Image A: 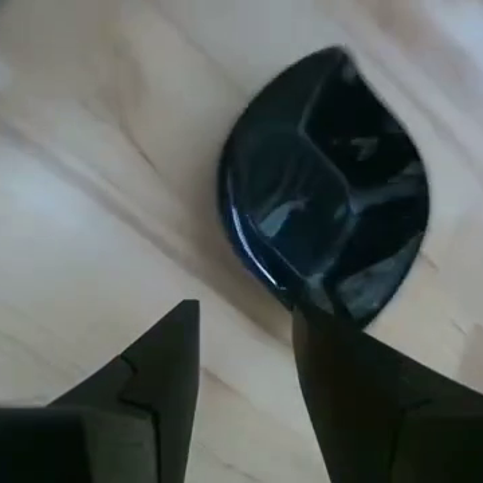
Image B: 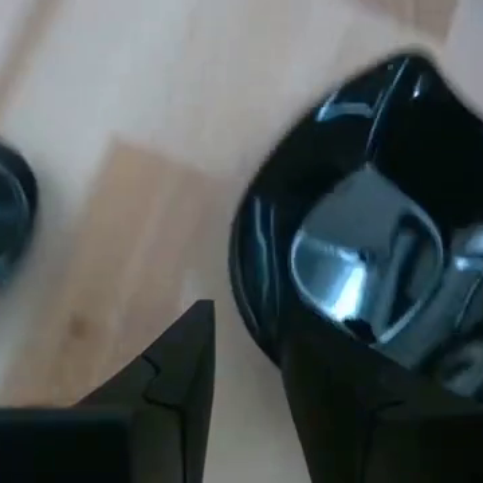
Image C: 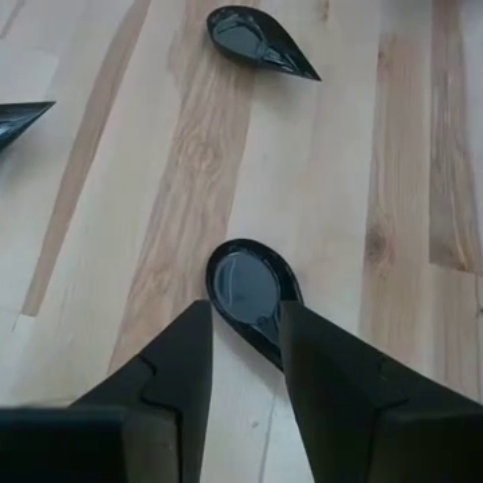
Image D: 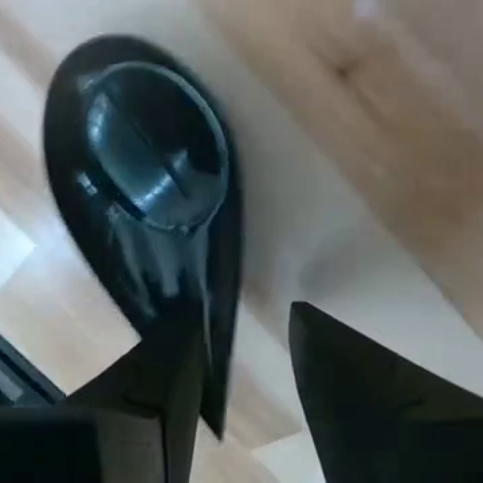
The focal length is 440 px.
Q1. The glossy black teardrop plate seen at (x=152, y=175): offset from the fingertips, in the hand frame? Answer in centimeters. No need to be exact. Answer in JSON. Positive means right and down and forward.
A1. {"right_cm": -2, "down_cm": -4, "forward_cm": 0}

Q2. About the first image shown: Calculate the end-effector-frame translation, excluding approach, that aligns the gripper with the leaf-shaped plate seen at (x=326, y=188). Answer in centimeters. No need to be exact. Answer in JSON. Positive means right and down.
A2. {"right_cm": 3, "down_cm": -2}

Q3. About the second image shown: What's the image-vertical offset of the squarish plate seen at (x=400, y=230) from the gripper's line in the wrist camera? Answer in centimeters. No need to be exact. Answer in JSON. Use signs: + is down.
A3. {"down_cm": -2}

